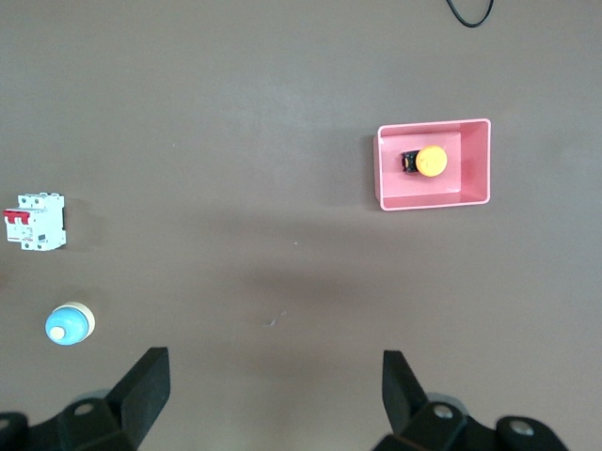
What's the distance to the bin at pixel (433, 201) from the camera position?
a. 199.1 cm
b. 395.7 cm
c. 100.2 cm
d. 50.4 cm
d. 50.4 cm
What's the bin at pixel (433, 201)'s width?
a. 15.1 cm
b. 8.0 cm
a. 15.1 cm
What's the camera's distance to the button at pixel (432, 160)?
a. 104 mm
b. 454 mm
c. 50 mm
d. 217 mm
b. 454 mm
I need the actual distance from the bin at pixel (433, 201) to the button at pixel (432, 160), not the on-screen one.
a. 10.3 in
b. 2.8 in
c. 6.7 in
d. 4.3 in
b. 2.8 in
